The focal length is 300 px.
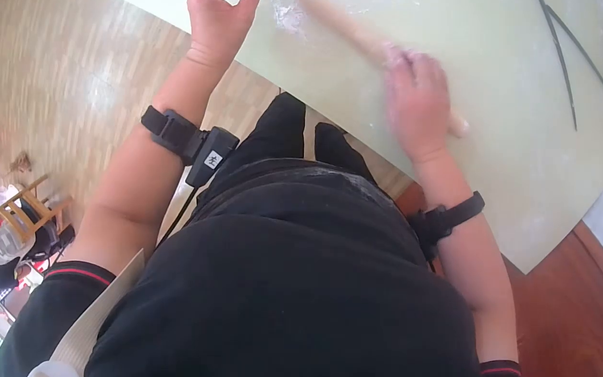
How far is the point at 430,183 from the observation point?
1.080 ft

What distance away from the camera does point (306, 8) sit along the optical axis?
1.044 feet

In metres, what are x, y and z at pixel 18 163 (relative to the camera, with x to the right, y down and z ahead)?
(-1.865, -0.129, 1.275)

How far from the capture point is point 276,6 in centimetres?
32.1

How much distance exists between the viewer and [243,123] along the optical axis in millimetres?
1171

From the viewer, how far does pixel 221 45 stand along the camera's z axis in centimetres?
25.7

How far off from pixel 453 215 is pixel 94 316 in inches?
14.54

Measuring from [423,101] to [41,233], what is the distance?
187.4 cm

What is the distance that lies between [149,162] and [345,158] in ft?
2.495

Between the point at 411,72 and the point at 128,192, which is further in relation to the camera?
the point at 411,72

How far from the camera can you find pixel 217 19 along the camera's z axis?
23.8 centimetres

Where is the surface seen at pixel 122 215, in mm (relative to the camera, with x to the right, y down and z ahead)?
(-180, 30, 259)

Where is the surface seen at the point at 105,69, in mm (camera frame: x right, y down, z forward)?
(-898, -539, 1057)

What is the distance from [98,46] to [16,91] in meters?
0.873

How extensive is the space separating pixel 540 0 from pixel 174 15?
539 mm

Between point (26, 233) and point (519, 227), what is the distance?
2080 mm

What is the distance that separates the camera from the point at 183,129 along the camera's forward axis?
0.279 m

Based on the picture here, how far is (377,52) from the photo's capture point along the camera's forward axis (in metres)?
0.338

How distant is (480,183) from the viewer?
419 mm
